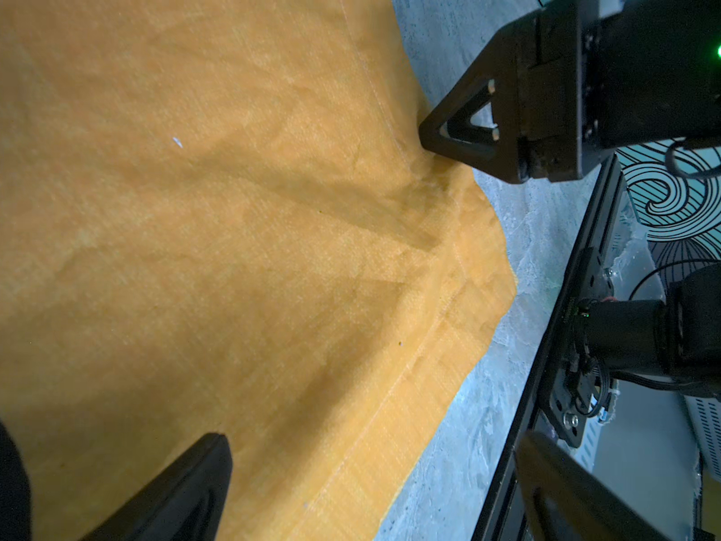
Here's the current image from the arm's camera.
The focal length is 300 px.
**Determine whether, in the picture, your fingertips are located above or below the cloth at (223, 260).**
The fingertips appear below the cloth at (223, 260) in the picture.

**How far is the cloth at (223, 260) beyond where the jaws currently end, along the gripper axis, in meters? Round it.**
The forward distance from the fingertips along the tool axis to the cloth at (223, 260) is 0.05 meters.

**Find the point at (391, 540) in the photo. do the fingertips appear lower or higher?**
The fingertips are higher in the photo.

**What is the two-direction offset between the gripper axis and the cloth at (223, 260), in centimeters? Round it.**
The in-plane displacement from the gripper axis to the cloth at (223, 260) amounts to 6 centimeters to the left and 3 centimeters up.

